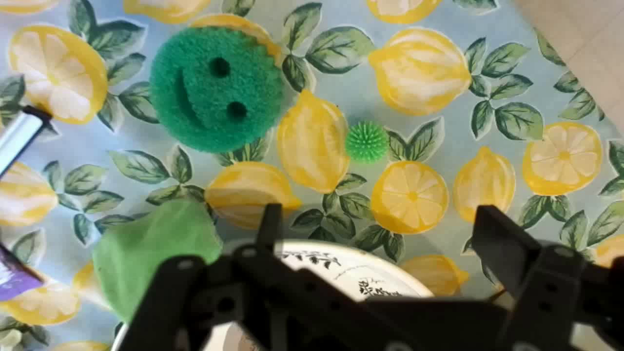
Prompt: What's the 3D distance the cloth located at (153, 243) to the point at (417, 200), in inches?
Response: 9.4 inches.

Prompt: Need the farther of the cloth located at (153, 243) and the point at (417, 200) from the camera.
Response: The point at (417, 200).

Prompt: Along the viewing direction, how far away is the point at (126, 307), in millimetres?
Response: 274 millimetres.

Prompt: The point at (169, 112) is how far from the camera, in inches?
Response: 10.7 inches.

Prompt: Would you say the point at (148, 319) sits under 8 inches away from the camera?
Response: Yes.

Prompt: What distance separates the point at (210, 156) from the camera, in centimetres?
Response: 32.2 centimetres.

